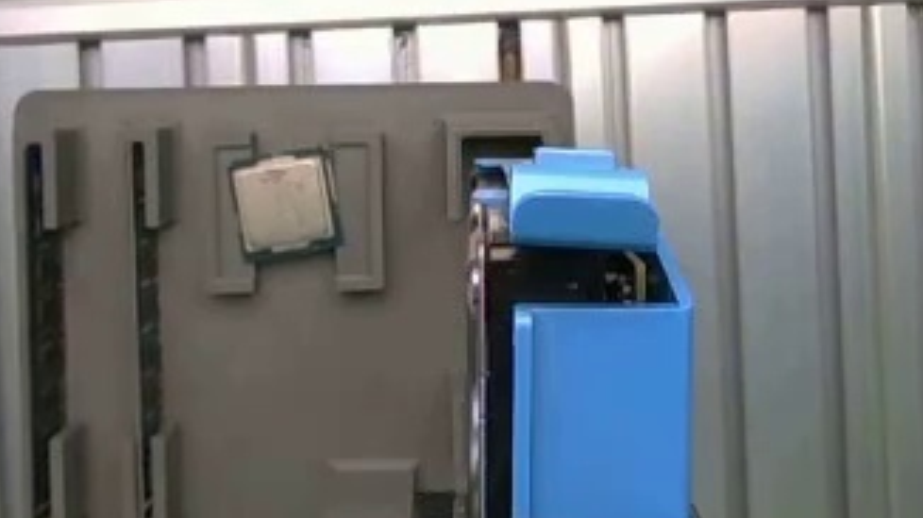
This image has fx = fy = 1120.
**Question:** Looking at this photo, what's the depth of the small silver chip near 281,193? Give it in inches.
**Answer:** around 16.0 inches

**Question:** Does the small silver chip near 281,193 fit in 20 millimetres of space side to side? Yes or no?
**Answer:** no

